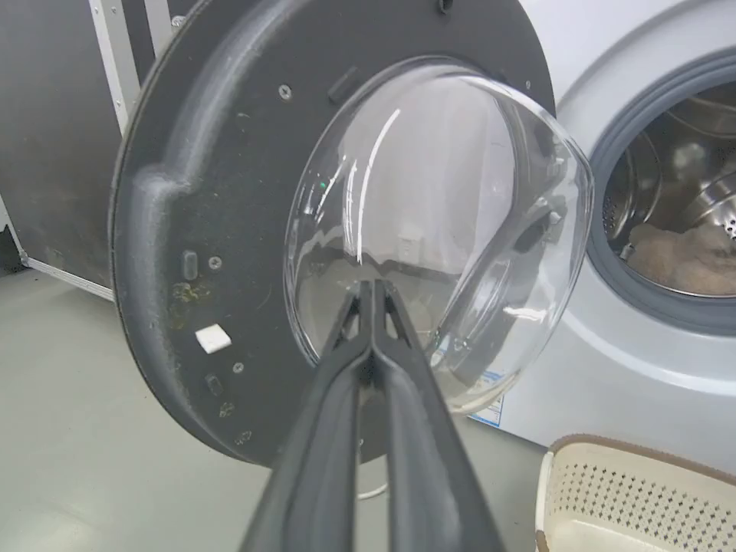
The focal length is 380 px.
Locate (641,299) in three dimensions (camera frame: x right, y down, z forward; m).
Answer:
(0.378, 0.033, 0.501)

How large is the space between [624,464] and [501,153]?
50.5 centimetres

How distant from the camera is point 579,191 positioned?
0.313 m

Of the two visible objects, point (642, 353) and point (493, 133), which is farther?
point (642, 353)

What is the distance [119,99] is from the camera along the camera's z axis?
0.617 m

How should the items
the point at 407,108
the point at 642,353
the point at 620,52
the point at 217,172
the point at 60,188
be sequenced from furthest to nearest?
the point at 60,188 > the point at 642,353 > the point at 620,52 > the point at 407,108 > the point at 217,172

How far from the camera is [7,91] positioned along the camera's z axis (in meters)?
0.851

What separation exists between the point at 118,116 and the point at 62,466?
2.212 feet

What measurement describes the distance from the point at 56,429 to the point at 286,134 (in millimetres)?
957

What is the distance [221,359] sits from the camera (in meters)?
0.242

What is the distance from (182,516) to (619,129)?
867 millimetres

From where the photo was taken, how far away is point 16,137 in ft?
3.035

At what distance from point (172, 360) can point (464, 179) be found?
0.234 meters

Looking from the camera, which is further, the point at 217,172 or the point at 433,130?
the point at 433,130

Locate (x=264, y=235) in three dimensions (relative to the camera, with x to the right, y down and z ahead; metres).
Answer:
(-0.064, -0.025, 0.235)

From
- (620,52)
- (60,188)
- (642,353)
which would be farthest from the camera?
(60,188)

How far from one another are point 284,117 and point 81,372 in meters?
1.095

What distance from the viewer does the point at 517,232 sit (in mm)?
308

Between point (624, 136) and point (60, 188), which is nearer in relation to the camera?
point (624, 136)

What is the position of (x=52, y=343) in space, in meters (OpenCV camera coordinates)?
(-0.946, 0.202, 1.117)

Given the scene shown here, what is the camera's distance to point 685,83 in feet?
1.243

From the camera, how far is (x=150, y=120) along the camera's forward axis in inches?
7.60

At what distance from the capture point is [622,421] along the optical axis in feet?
1.844
